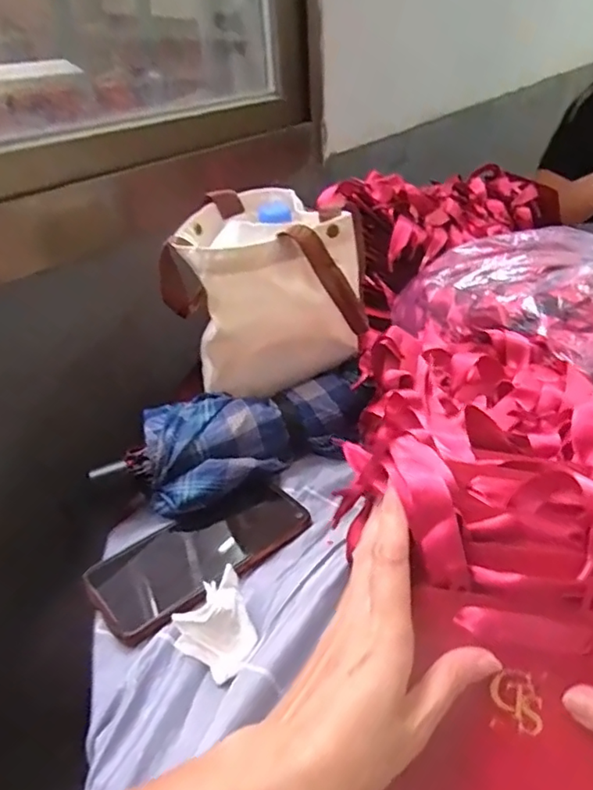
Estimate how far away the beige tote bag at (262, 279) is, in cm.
56.3
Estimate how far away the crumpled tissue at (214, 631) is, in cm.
36.6
